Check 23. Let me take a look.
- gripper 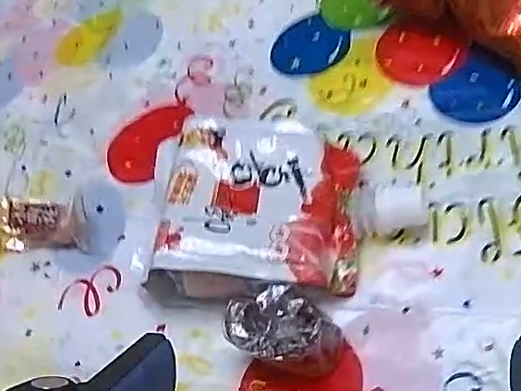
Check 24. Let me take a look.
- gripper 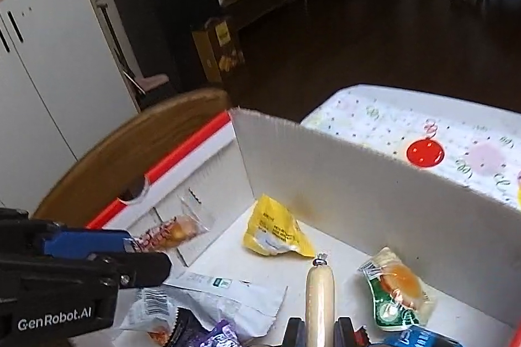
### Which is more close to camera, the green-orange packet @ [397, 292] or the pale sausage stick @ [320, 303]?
pale sausage stick

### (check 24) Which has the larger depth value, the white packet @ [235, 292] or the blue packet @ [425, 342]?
white packet

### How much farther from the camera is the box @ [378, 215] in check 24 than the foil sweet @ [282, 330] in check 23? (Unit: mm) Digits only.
87

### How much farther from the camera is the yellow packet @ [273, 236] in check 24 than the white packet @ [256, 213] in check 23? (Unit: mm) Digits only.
88

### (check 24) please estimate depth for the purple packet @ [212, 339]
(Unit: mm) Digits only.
270

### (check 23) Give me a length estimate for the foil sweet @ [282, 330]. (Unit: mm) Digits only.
37

